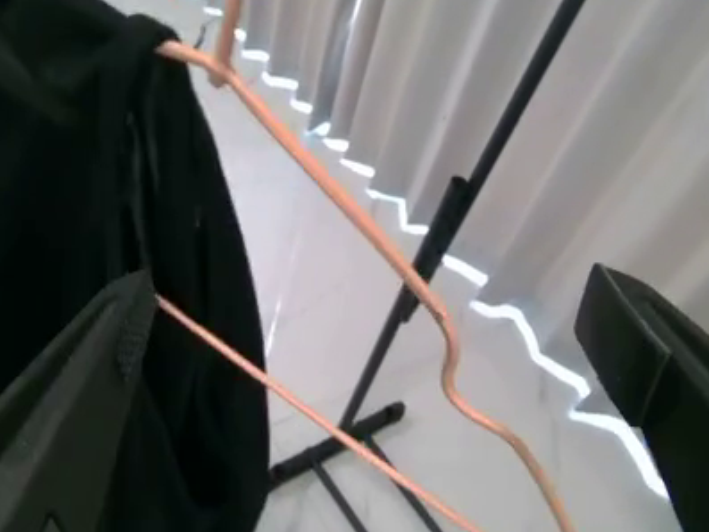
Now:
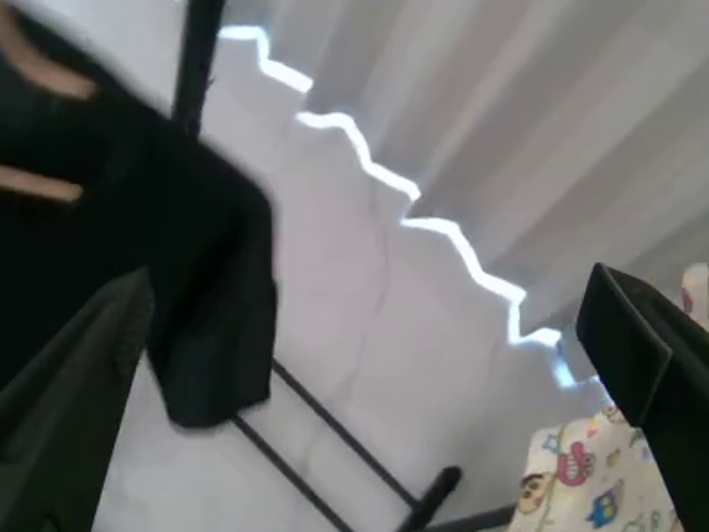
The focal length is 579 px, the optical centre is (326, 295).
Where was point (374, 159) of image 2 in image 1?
[544, 350]
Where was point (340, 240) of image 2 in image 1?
[509, 423]
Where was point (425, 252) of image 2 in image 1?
[597, 448]
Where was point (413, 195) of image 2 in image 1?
[584, 389]
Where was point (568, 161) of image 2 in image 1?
out of view
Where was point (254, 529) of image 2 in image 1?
out of view
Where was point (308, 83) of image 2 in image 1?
[484, 275]
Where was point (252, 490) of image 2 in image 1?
out of view
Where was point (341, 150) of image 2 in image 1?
[513, 339]
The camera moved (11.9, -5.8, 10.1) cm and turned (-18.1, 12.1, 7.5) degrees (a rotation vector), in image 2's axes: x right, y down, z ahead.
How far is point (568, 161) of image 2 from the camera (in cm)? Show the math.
Same point in image 1: out of view, so can't triangulate
Depth ~ 122.9 cm
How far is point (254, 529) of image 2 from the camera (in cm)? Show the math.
Same point in image 1: out of view, so can't triangulate
Depth ~ 108.6 cm
